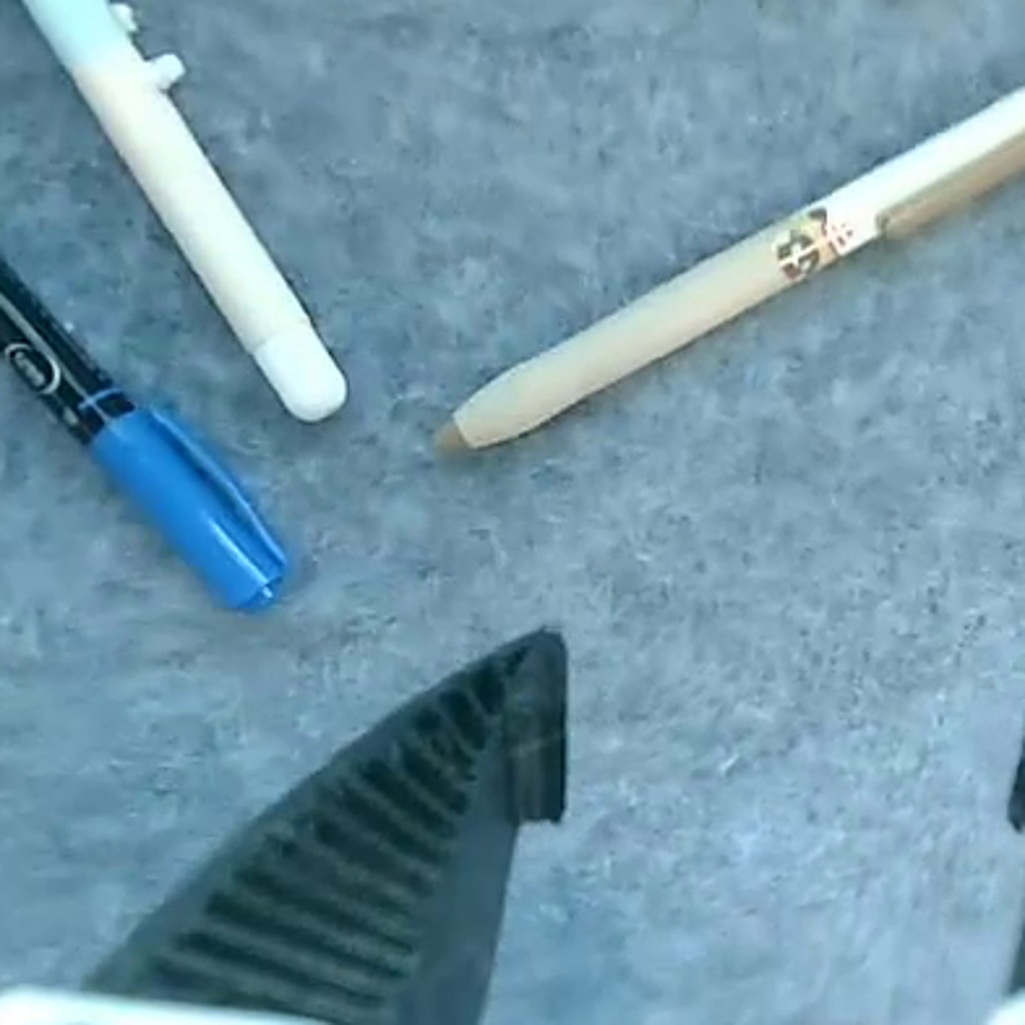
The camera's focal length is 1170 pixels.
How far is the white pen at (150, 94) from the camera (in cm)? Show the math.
Actual size: about 1.7 cm
Edge pixels: (101, 126), (178, 77)
Apparent size = sqrt((178 - 101)^2 + (126 - 77)^2) = 91 px
Distance = focal length * actual size / apparent size = 1170 * 1.7 / 91 = 21.9 cm
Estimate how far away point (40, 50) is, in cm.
21.0
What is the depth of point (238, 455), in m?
0.216
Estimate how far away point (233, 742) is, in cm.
21.8
